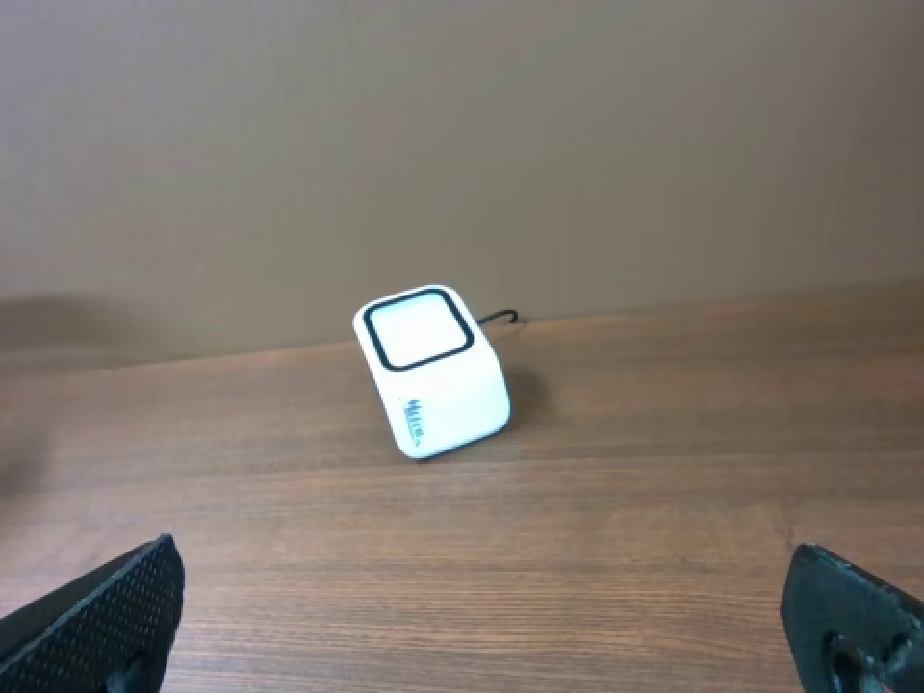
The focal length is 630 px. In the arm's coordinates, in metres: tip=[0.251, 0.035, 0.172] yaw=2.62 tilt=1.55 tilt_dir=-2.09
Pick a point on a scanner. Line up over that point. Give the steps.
Scanner: pixel (428, 372)
Going straight down, the gripper lands: below the picture
Error right in the picture ~ -0.067 m
Error up in the picture ~ 0.324 m
Picture right, in the arm's axes = (cos(yaw), sin(yaw)) = (cos(2.62), sin(2.62)) = (-0.867, 0.498)
Picture up, in the arm's axes = (-sin(yaw), cos(yaw)) = (-0.498, -0.867)
Move = error right * picture right + error up * picture up = -0.067 * (-0.867, 0.498) + 0.324 * (-0.498, -0.867) = (-0.103, -0.314) m
New position = tip + move = (0.251, 0.035) + (-0.103, -0.314) = (0.148, -0.279) m
Distance to move = sqrt((-0.103)**2 + (-0.314)**2) = 0.330 m
Lined up before moving (within 0.02 m)? 0.330 >= 0.02, so no
